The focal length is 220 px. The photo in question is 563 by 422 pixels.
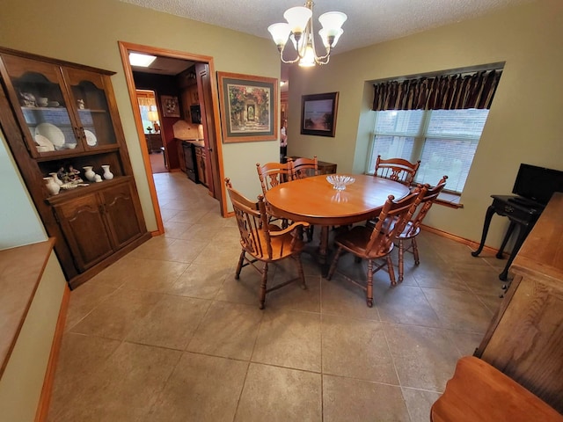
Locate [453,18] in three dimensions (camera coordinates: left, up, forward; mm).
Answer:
(-1750, 1956, 2244)

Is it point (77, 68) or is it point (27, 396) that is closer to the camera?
point (27, 396)

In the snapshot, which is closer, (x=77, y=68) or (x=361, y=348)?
(x=361, y=348)

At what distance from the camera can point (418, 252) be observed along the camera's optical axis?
2.44m

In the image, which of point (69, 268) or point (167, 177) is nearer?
point (69, 268)

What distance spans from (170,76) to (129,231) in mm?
4973

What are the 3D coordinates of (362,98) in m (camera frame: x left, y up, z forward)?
(-1.22, 1.68, 3.29)

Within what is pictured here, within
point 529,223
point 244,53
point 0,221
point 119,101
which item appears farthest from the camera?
point 244,53

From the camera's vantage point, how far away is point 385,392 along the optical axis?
3.92 feet

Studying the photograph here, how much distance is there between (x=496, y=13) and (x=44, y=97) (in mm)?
4049

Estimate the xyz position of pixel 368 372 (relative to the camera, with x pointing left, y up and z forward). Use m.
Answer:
(-0.51, -0.94, 1.29)

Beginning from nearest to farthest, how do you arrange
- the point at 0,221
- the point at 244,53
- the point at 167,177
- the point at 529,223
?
the point at 0,221, the point at 529,223, the point at 244,53, the point at 167,177

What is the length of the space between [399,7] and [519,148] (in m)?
1.78

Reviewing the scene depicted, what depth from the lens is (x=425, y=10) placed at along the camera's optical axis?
6.94 feet

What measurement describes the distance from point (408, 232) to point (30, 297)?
2640 millimetres

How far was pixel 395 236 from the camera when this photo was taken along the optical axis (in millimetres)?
1639

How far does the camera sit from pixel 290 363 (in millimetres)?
1333

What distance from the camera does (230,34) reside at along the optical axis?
8.84 ft

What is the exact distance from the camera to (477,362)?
770mm

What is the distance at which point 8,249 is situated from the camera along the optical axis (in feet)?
5.14

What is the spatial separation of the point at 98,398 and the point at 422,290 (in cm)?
233

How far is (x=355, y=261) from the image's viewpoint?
7.46 ft

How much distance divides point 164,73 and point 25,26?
4.28 m
